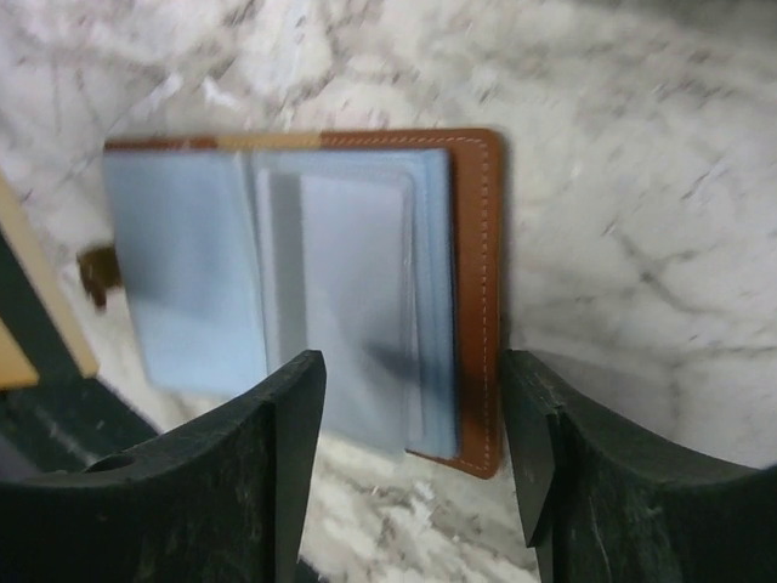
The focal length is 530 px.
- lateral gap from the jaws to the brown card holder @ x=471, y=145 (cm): right: 1.6
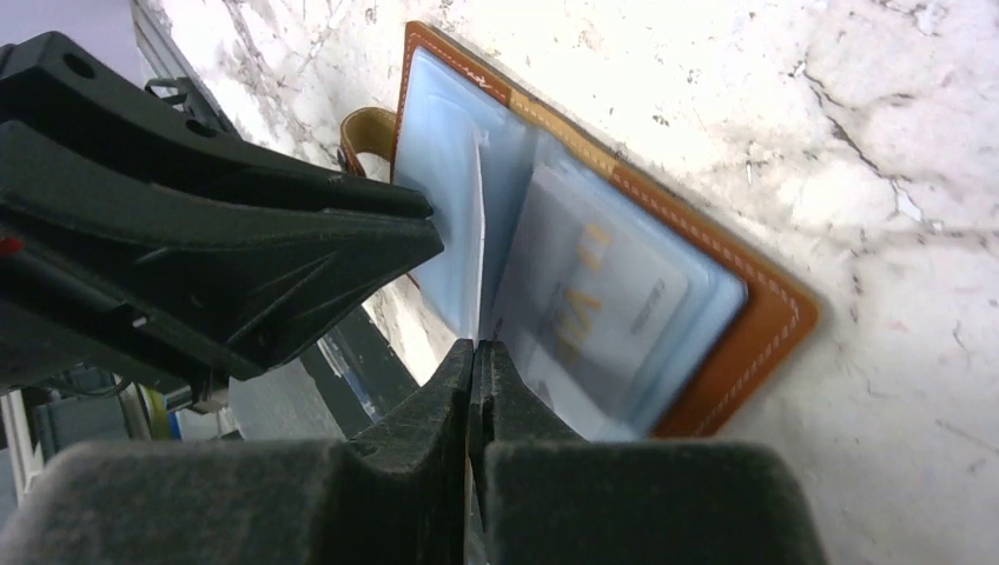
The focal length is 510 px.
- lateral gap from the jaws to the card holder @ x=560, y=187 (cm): right: 2.3
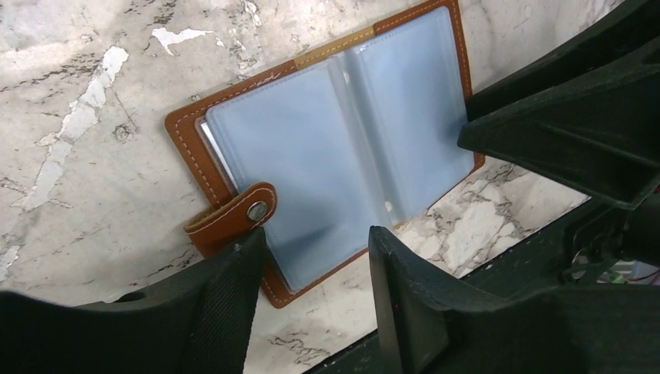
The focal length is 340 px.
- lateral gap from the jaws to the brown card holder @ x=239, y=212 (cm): left: 3.1
